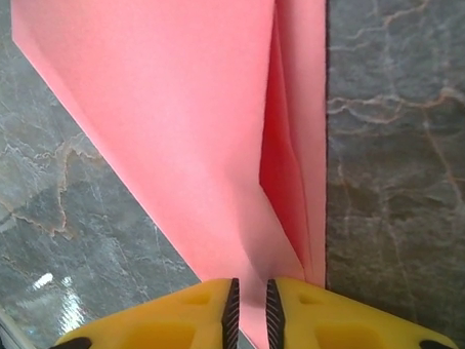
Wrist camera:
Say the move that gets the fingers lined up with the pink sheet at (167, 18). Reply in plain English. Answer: That's 1.9 centimeters left and 5.9 centimeters up.
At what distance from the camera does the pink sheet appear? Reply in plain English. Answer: Looks like 8.6 centimeters.
